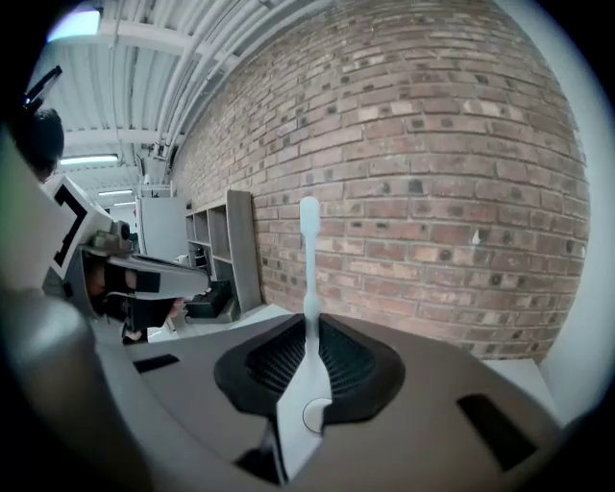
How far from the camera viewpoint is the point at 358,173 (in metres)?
0.392

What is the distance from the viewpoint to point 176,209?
112.8 cm

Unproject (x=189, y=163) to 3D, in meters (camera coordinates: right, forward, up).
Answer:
(-1.421, 1.288, 0.964)

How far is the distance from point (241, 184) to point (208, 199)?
1.826ft

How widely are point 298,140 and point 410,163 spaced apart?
1.302ft

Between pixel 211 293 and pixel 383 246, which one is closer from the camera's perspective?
pixel 383 246

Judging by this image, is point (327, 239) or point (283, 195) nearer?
point (327, 239)

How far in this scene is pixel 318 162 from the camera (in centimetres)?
45.4

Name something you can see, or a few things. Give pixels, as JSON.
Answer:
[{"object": "toothbrush", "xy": [310, 253]}]

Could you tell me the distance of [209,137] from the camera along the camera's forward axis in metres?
0.924

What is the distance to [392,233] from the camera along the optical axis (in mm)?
373

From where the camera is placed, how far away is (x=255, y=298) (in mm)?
731

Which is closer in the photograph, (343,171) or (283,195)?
(343,171)

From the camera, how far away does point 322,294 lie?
541 millimetres

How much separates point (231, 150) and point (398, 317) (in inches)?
46.22

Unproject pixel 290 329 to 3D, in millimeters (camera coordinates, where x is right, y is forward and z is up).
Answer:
(-13, 86, -54)

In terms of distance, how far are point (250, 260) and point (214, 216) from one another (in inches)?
13.57

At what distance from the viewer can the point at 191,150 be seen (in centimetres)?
122.9
